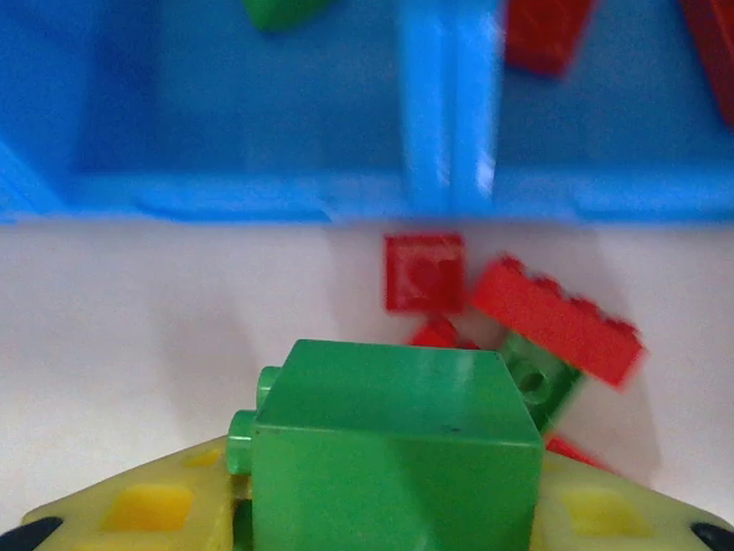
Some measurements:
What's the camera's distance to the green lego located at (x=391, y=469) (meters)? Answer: Its depth is about 0.067 m.
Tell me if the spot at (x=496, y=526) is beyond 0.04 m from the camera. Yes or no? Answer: yes
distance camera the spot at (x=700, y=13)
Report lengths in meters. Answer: Approximately 0.193 m.
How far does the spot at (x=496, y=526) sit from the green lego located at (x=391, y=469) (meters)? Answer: Just about 0.015 m.
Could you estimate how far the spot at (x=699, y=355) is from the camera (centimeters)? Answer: Approximately 20.5 cm.
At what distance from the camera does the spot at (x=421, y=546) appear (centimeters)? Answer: 6.9 cm or so.
